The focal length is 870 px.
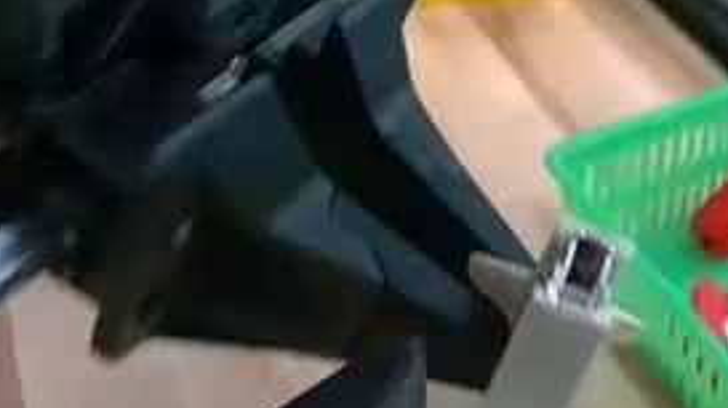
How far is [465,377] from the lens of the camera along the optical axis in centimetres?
16.4

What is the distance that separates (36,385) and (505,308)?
192 mm

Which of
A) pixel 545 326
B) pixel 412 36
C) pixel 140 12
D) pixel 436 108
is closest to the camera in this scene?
pixel 545 326

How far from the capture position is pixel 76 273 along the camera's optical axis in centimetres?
15.1

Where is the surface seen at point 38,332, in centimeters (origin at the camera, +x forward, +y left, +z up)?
(31.8, 10.7, -4.3)

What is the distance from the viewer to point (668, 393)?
27.6cm

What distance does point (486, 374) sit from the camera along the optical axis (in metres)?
0.162

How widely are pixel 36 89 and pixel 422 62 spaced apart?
284 millimetres

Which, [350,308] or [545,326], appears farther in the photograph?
[350,308]

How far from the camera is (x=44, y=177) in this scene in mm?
144

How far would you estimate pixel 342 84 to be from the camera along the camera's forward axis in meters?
0.173

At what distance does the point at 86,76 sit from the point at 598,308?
90 millimetres

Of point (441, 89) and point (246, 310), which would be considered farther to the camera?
point (441, 89)

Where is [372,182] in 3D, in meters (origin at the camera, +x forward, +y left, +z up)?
(0.180, -0.002, 0.004)

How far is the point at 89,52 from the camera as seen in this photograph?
0.496ft

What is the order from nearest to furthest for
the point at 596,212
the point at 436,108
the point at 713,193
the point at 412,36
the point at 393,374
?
the point at 393,374 < the point at 596,212 < the point at 713,193 < the point at 436,108 < the point at 412,36

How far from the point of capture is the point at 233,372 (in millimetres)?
299

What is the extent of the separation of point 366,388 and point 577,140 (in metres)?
0.210

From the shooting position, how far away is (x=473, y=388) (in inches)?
6.52

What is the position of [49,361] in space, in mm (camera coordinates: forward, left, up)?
(308, 100, -52)

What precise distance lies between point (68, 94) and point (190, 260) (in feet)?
0.115

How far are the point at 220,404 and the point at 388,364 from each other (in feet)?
0.675

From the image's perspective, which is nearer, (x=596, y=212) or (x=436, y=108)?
(x=596, y=212)
